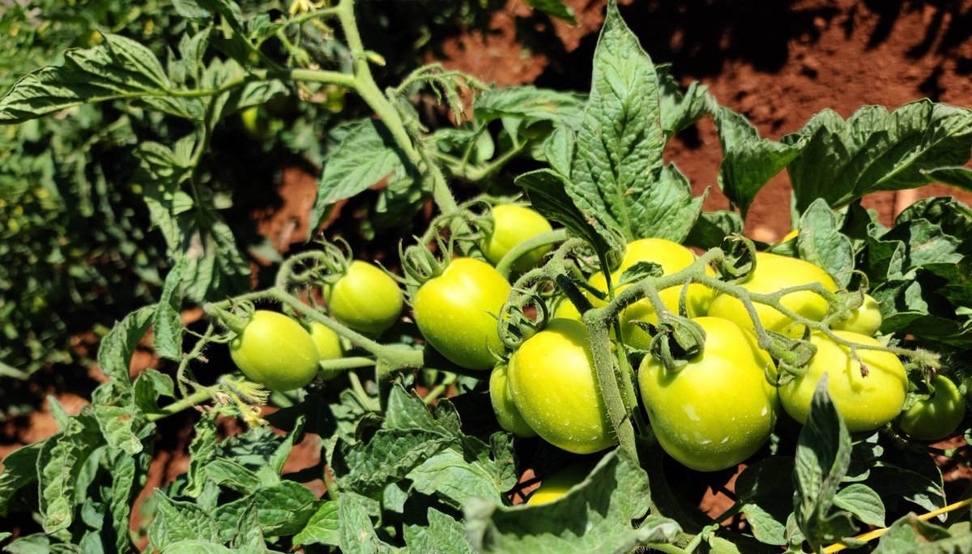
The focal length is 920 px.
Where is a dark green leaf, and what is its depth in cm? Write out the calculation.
Position in the image: (825, 242)
Endpoints: (807, 208), (846, 285)
Size in the image = sqrt((846 - 807)^2 + (285 - 208)^2) = 86 px
Actual size: about 4.0 cm
Distance = focal length * actual size / size in the image = 920 * 4.0 / 86 = 42.8 cm
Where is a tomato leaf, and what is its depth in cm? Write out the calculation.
Position in the image: (820, 471)
Endpoints: (820, 543), (824, 374)
Size in the image = sqrt((824 - 820)^2 + (543 - 374)^2) = 169 px
Actual size: about 6.0 cm
Distance = focal length * actual size / size in the image = 920 * 6.0 / 169 = 32.7 cm
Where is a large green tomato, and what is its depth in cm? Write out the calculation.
Position in the image: (711, 400)
Endpoints: (682, 462), (747, 330)
Size in the image = sqrt((747 - 682)^2 + (462 - 330)^2) = 147 px
Actual size: about 5.7 cm
Distance = focal length * actual size / size in the image = 920 * 5.7 / 147 = 35.7 cm
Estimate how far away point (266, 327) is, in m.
0.488
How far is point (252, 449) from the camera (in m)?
0.531
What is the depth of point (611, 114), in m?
0.436
